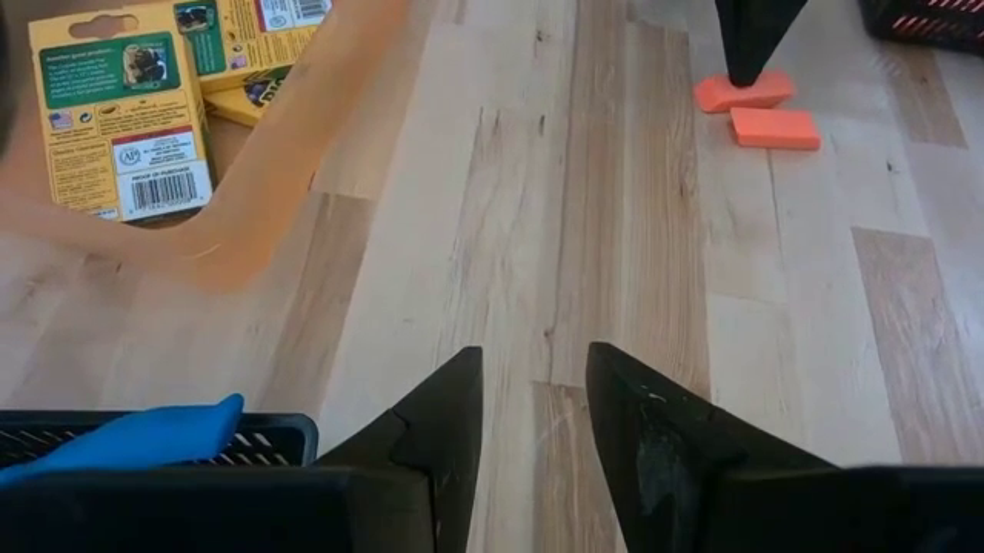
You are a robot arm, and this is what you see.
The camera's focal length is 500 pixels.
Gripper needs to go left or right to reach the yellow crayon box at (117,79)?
left
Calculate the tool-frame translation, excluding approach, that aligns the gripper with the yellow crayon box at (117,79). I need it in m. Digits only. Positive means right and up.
-0.20, 0.07
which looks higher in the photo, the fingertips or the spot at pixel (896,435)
the fingertips
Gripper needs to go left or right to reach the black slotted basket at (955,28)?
right
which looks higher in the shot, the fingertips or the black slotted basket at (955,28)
the black slotted basket at (955,28)
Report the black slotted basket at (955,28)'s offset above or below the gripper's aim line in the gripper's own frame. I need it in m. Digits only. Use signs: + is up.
0.10
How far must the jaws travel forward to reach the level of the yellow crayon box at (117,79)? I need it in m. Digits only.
0.17
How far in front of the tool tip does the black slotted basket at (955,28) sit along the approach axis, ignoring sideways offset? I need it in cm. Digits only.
28
